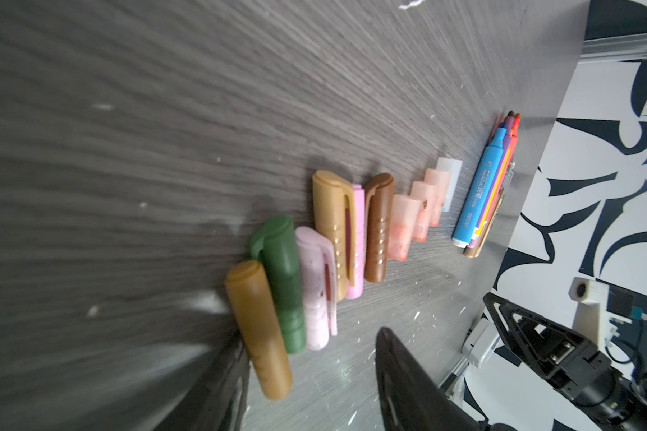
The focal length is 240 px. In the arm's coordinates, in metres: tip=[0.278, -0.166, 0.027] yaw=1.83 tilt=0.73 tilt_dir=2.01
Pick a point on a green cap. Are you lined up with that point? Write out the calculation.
Green cap: pixel (274, 241)
Going straight down, the gripper lands at: (302, 338)
Offset right in the picture ~ -0.008 m
Offset up in the picture ~ 0.041 m
Picture right, in the arm's axes = (cos(yaw), sin(yaw)) = (cos(1.83), sin(1.83)) = (-0.256, 0.967)
Picture up, in the arm's axes = (-sin(yaw), cos(yaw)) = (-0.967, -0.256)
Move = offset right * picture right + offset up * picture up = -0.008 * (-0.256, 0.967) + 0.041 * (-0.967, -0.256) = (-0.038, -0.018) m
Goal = tip + move = (0.278, -0.166) + (-0.038, -0.018) = (0.240, -0.184) m
Length of the move = sqrt((-0.038)**2 + (-0.018)**2) = 0.042 m
Lined up (within 0.02 m)? 0.042 >= 0.02, so no
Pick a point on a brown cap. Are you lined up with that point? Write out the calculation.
Brown cap: pixel (379, 190)
Going straight down, the gripper lands at: (302, 338)
Offset right in the picture ~ 0.054 m
Offset up in the picture ~ 0.046 m
Picture right, in the arm's axes = (cos(yaw), sin(yaw)) = (cos(1.83), sin(1.83)) = (-0.256, 0.967)
Picture up, in the arm's axes = (-sin(yaw), cos(yaw)) = (-0.967, -0.256)
Move = offset right * picture right + offset up * picture up = 0.054 * (-0.256, 0.967) + 0.046 * (-0.967, -0.256) = (-0.058, 0.040) m
Goal = tip + move = (0.278, -0.166) + (-0.058, 0.040) = (0.220, -0.126) m
Length of the move = sqrt((-0.058)**2 + 0.040**2) = 0.070 m
Lined up (within 0.02 m)? 0.070 >= 0.02, so no
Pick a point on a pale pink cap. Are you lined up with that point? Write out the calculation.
Pale pink cap: pixel (422, 192)
Going straight down, the gripper lands at: (302, 338)
Offset right in the picture ~ 0.103 m
Offset up in the picture ~ 0.035 m
Picture right, in the arm's axes = (cos(yaw), sin(yaw)) = (cos(1.83), sin(1.83)) = (-0.256, 0.967)
Picture up, in the arm's axes = (-sin(yaw), cos(yaw)) = (-0.967, -0.256)
Move = offset right * picture right + offset up * picture up = 0.103 * (-0.256, 0.967) + 0.035 * (-0.967, -0.256) = (-0.060, 0.091) m
Goal = tip + move = (0.278, -0.166) + (-0.060, 0.091) = (0.218, -0.075) m
Length of the move = sqrt((-0.060)**2 + 0.091**2) = 0.109 m
Lined up (within 0.02 m)? 0.109 >= 0.02, so no
